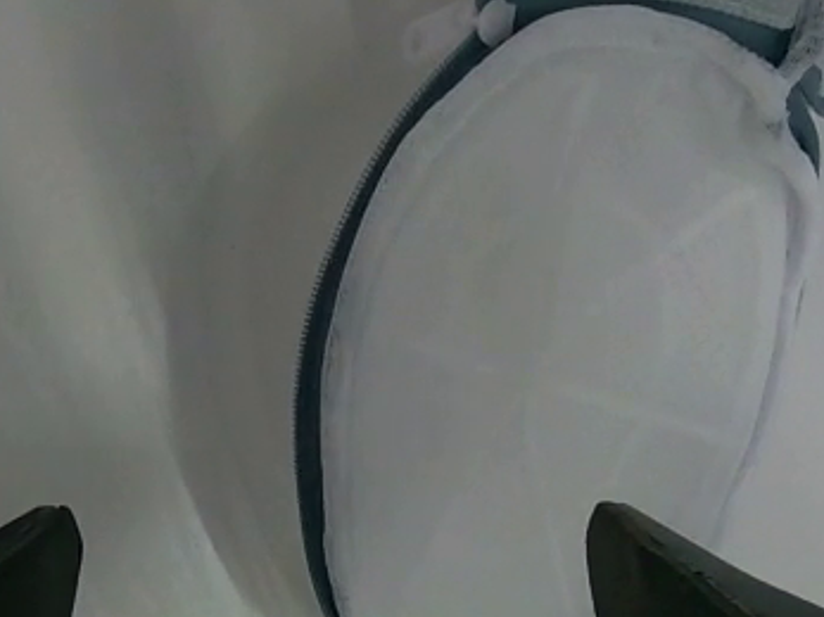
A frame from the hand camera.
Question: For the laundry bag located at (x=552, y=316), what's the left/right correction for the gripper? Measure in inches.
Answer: right by 2.0 in

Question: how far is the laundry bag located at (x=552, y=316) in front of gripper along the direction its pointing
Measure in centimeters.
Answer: 7.0 cm

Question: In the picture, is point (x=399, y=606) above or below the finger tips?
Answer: below

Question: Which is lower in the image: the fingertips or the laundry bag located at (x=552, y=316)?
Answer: the fingertips

